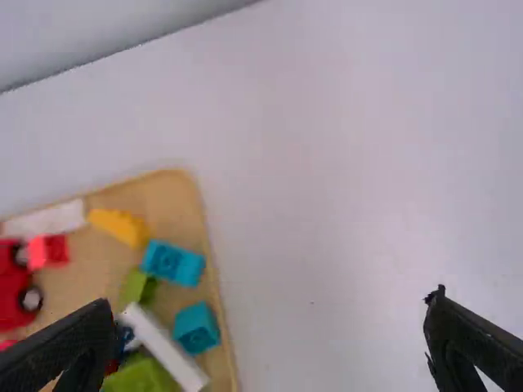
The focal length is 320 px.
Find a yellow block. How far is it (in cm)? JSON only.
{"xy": [121, 227], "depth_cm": 31.3}
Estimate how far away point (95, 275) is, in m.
0.341
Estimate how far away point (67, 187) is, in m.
0.373
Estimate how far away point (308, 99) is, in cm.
34.6
